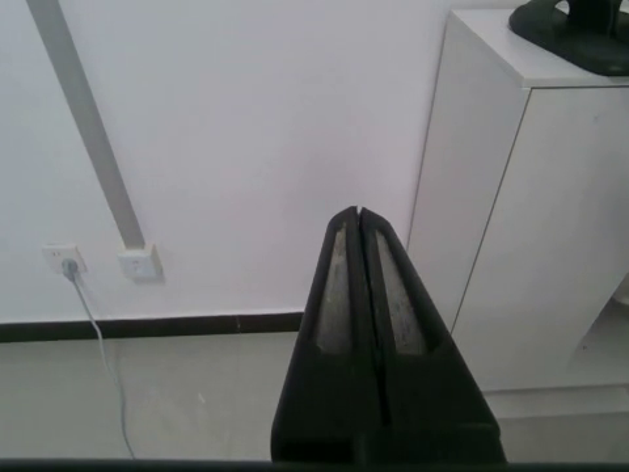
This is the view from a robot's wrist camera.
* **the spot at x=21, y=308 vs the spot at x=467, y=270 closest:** spot at x=467, y=270
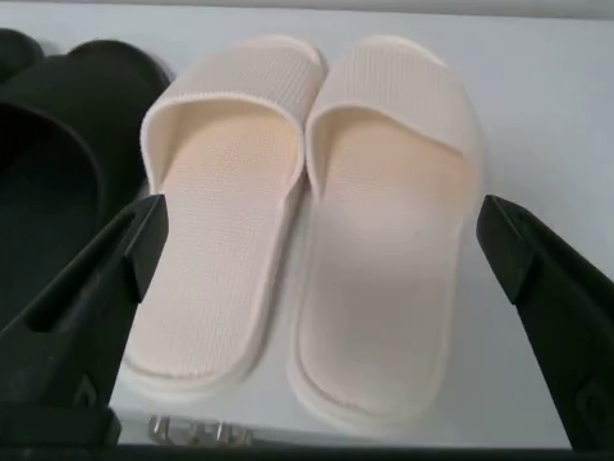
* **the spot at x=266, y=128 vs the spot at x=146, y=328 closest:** spot at x=146, y=328
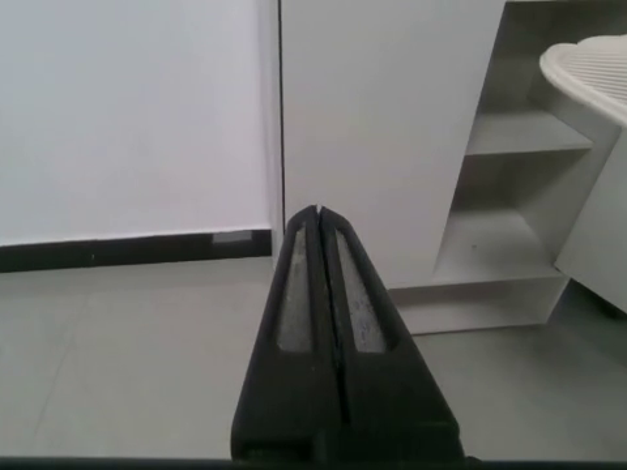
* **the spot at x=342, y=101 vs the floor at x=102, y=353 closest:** spot at x=342, y=101
